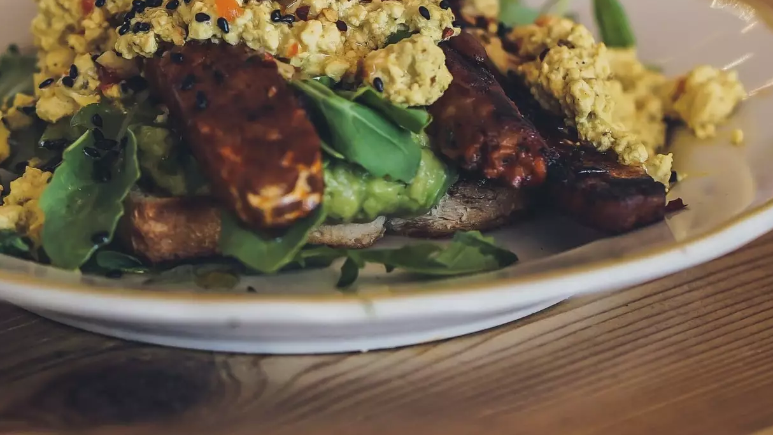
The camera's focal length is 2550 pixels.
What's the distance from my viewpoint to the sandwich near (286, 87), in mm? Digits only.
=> 576
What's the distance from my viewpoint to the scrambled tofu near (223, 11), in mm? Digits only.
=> 584
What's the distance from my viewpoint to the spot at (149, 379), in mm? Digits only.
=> 586
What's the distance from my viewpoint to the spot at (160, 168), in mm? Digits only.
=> 584
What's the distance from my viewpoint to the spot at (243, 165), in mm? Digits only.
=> 556
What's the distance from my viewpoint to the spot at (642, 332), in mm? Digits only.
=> 607
